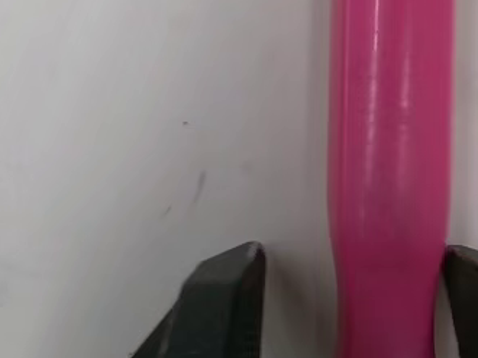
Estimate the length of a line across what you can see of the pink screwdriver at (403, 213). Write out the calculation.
True size ≈ 2.1 cm
Endpoints: (329, 212), (446, 215)
Size in pixels = √((446 − 329)² + (215 − 212)²) = 117 px
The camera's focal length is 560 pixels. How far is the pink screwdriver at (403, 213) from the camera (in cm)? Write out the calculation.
Depth = focal length × true size ÷ size in pixels = 560 × 2.1 ÷ 117 = 10.1 cm
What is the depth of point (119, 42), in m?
0.11
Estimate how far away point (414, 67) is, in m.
0.10
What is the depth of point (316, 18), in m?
0.10
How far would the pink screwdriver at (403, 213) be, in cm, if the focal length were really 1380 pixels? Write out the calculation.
Depth = focal length × true size ÷ size in pixels = 1380 × 2.1 ÷ 117 = 24.8 cm
